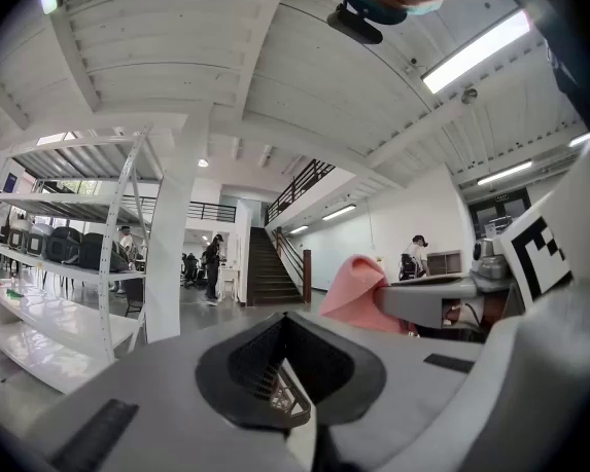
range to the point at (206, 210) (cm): 592
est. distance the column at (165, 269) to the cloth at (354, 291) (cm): 132
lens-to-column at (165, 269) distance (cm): 93
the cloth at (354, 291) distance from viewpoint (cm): 16
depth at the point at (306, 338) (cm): 8
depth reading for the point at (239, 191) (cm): 656
